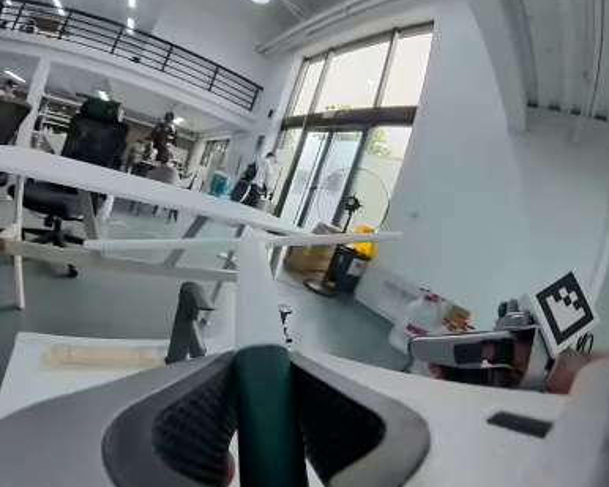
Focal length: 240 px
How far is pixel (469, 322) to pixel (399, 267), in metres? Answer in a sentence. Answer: Measured in 3D, the distance from pixel (469, 322) to pixel (399, 267) is 0.96 m.
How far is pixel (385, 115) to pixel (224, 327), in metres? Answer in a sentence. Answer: Measured in 3D, the distance from pixel (385, 115) to pixel (224, 327) is 3.66 m.
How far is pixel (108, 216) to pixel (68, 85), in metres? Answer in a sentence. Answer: Measured in 3D, the distance from pixel (108, 216) to pixel (68, 85) is 4.64 m.
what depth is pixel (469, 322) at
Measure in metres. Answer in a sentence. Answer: The z-distance from the camera to pixel (469, 322) is 2.17 m.
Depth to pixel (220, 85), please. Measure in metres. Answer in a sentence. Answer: The estimated depth of pixel (220, 85) from the camera is 5.01 m.
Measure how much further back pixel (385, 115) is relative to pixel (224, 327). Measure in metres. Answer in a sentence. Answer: The depth offset of pixel (385, 115) relative to pixel (224, 327) is 2.07 m.
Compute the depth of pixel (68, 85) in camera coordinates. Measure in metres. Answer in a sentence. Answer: Relative to the camera, pixel (68, 85) sits at a depth of 3.09 m.
